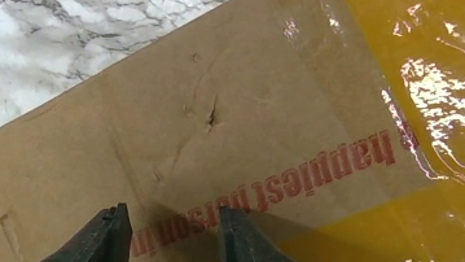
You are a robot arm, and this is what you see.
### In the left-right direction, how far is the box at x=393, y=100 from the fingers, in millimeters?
60 right

